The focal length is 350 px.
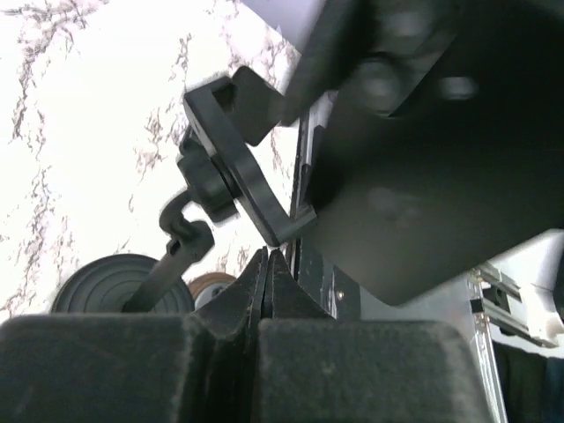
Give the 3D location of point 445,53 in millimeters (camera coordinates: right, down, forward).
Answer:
(33, -34, 71)

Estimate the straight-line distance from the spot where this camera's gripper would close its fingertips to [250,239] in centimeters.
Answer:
27.2

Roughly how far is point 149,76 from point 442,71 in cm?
39.9

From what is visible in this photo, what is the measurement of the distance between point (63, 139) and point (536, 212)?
356mm

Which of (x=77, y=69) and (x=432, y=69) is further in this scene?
(x=77, y=69)

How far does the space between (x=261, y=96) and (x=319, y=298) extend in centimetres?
26.7

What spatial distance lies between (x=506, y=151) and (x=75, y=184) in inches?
13.04

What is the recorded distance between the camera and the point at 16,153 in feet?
0.933

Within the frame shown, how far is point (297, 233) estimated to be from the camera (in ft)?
0.430

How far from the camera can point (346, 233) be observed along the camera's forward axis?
13.5 cm

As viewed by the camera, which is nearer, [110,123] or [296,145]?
[110,123]

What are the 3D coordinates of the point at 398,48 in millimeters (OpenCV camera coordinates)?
(26, -37, 77)

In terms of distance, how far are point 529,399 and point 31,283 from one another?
118.3 centimetres

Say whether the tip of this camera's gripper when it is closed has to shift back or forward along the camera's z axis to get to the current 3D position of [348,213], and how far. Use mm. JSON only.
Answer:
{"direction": "back", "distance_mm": 23}

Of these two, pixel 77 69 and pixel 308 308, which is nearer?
pixel 308 308

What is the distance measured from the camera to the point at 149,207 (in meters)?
0.347

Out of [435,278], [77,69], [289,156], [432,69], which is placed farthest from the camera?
[289,156]

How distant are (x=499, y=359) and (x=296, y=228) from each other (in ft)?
3.845

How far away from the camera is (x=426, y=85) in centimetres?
7.8

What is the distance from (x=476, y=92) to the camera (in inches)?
2.85

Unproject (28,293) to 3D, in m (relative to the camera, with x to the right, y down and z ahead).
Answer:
(-0.194, 0.059, 0.259)

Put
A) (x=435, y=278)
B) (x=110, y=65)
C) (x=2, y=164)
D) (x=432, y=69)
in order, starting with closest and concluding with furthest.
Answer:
1. (x=432, y=69)
2. (x=435, y=278)
3. (x=2, y=164)
4. (x=110, y=65)

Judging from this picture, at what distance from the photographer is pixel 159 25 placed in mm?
435

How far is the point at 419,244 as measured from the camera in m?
0.113

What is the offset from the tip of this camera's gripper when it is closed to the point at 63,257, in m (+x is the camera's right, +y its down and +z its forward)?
(-0.176, 0.016, 0.133)

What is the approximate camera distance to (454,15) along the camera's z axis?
0.217 feet

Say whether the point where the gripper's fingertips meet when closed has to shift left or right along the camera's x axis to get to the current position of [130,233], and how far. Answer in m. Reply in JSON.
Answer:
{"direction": "left", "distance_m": 0.139}
